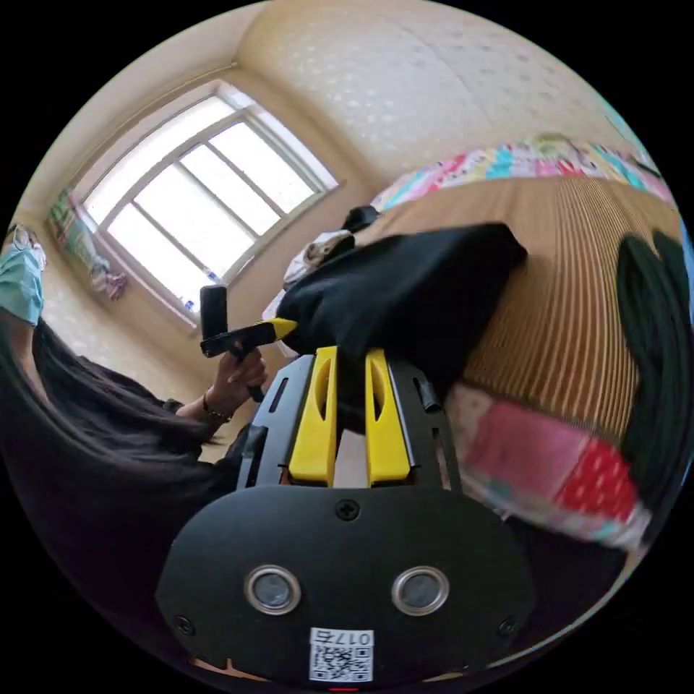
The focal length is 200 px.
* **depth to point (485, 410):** 0.186 m
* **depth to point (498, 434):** 0.165 m
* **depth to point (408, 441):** 0.068 m
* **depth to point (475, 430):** 0.184 m
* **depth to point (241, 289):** 1.462 m
